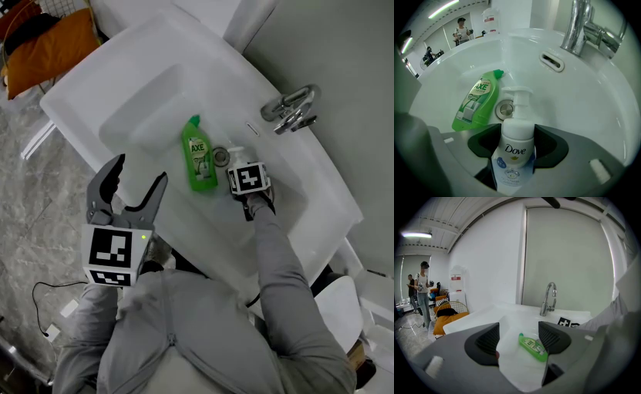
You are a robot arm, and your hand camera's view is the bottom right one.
I'd like the distance from the camera to the green bottle @ column 532, row 346. Give it in centimeters. Roughly is fine. Number only.
26
Can you tell if the surface at column 515, row 279 is closer to the camera than the surface at column 527, row 343?
nope
The surface at column 469, row 289 closer than the surface at column 490, row 250?
nope
Distance of the surface at column 467, row 322 from the lens? Give it in centimeters. Roughly is fine. Number only.
26
Work out how far the surface at column 569, row 272 is from the camera's viewpoint. Give it in centimeters. Roughly is fine. Number only.
49
